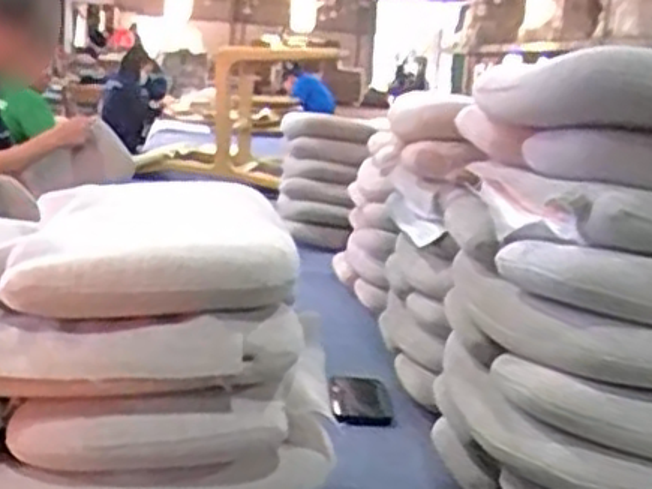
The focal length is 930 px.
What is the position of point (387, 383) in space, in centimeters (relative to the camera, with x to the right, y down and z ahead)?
(9.4, 21.2, 141.3)

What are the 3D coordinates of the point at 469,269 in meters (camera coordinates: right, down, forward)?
(0.157, 0.027, 1.008)

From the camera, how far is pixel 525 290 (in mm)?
846

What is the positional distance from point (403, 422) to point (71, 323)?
28.42 inches

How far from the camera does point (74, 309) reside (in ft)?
2.013

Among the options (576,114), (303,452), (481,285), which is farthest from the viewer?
(481,285)

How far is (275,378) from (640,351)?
291mm

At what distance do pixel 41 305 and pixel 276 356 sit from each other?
0.157 metres

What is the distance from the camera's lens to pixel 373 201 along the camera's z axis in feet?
5.766

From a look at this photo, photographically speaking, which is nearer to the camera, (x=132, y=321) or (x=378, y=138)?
(x=132, y=321)

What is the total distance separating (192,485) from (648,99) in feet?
1.478

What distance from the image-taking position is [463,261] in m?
1.034

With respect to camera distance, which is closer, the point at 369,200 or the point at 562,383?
the point at 562,383

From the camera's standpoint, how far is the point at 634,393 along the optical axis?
0.733m

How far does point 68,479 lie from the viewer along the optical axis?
25.37 inches

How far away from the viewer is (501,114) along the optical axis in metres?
0.941

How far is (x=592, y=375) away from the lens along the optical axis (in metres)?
0.744

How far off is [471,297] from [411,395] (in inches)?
15.52

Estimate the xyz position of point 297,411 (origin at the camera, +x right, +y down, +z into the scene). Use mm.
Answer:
(-21, 125, 692)

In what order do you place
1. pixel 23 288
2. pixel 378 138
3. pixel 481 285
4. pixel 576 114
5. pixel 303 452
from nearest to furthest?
pixel 23 288
pixel 303 452
pixel 576 114
pixel 481 285
pixel 378 138

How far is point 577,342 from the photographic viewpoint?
2.465 ft

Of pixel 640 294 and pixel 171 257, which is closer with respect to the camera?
pixel 171 257

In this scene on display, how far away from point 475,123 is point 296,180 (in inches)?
59.99
